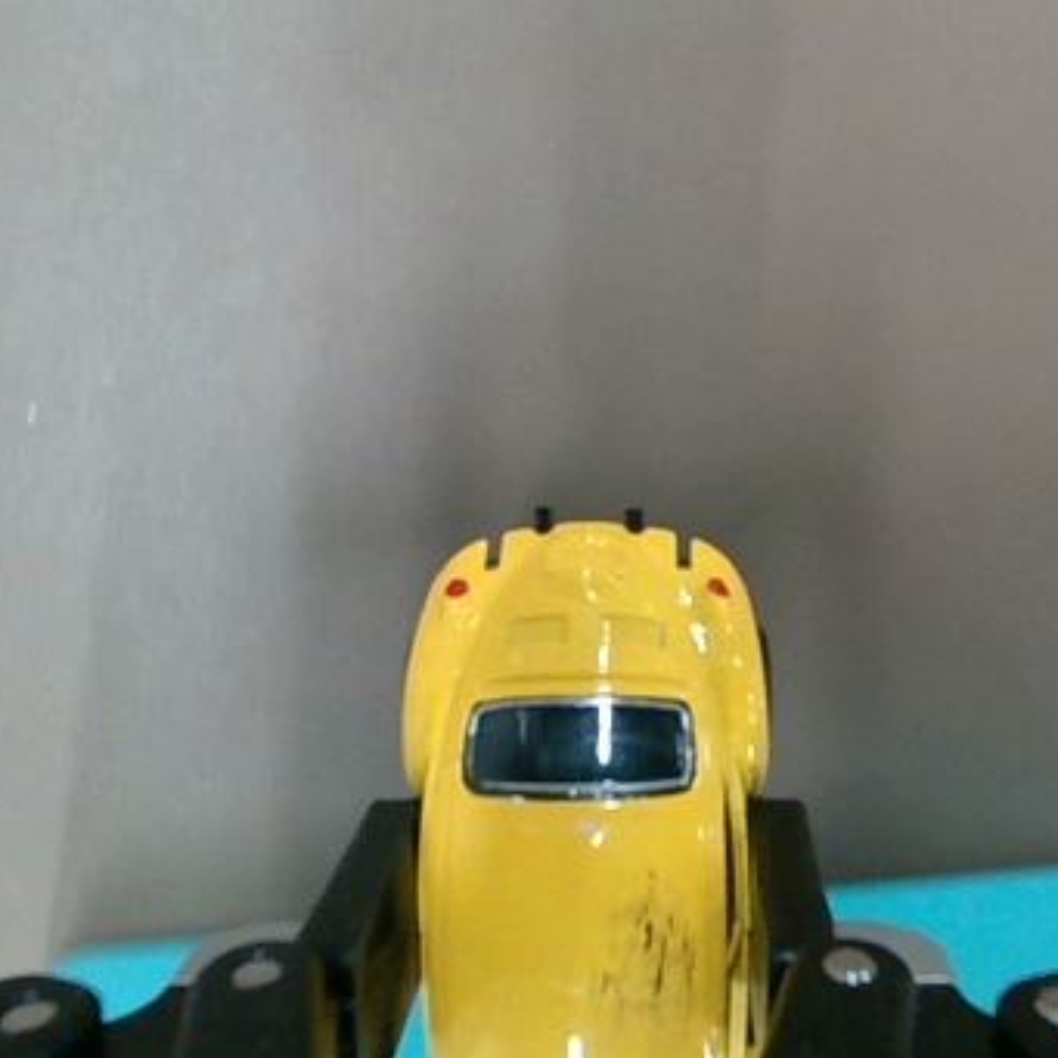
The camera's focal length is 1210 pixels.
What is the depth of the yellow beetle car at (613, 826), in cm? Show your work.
Physical size ≈ 3.8 cm
Endpoints: (420, 826), (746, 826)
Apparent size = 746 − 420 = 326 px
Distance = focal length × physical size / apparent size = 1210 × 3.8 / 326 = 14.1 cm
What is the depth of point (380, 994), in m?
0.136
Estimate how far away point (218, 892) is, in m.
0.274
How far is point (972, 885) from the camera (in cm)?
31.5
